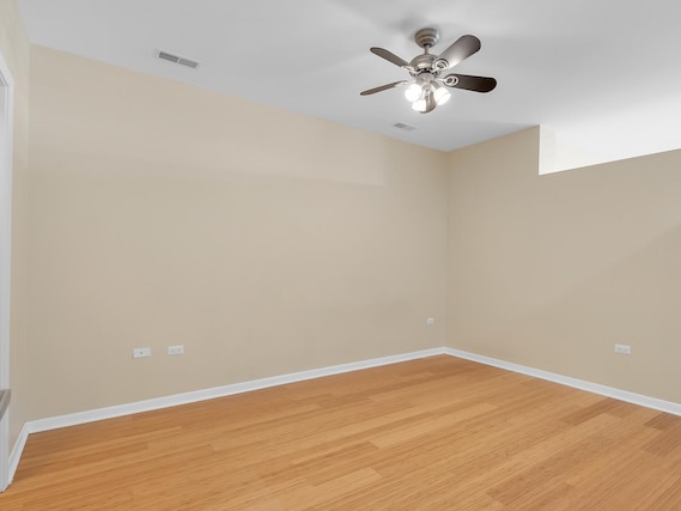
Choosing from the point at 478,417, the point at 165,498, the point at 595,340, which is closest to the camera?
the point at 165,498

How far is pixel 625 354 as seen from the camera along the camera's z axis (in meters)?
3.72

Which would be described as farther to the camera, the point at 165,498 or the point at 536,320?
the point at 536,320

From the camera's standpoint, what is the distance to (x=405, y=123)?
4526mm

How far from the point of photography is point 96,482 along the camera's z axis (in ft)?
7.82

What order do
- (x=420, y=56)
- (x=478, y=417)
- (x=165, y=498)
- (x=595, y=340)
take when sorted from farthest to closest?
1. (x=595, y=340)
2. (x=478, y=417)
3. (x=420, y=56)
4. (x=165, y=498)

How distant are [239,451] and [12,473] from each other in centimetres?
133

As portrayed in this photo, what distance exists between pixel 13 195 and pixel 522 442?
3.82 m

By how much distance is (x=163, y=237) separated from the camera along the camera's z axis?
3526 mm

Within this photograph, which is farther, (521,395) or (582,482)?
(521,395)

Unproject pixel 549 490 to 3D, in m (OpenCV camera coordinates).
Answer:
(1.23, 1.38, 2.26)

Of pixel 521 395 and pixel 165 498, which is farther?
pixel 521 395

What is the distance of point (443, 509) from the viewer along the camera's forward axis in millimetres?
2098

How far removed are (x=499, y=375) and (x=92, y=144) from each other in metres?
4.65

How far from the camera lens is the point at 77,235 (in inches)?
125

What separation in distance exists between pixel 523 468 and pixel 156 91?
13.5 feet

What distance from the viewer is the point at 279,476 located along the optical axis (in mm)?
2420

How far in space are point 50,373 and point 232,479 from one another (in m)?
1.77

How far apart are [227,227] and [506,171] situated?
340cm

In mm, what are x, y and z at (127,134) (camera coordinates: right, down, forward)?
(-1805, -1027, 3392)

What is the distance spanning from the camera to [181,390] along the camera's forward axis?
3592 millimetres

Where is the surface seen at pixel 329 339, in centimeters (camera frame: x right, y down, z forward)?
(-12, 96, 449)

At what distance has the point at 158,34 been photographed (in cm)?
290
